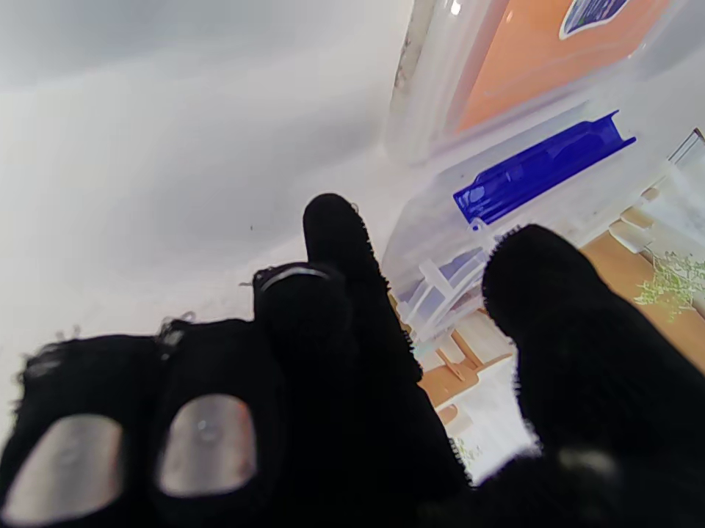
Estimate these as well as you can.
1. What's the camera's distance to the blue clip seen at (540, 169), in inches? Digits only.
11.0
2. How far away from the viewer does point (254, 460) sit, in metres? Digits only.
0.052
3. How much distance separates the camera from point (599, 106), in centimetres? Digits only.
35.1
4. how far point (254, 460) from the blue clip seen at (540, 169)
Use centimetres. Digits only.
28.0
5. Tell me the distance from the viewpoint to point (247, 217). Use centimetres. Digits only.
18.9
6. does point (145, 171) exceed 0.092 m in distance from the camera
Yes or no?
Yes
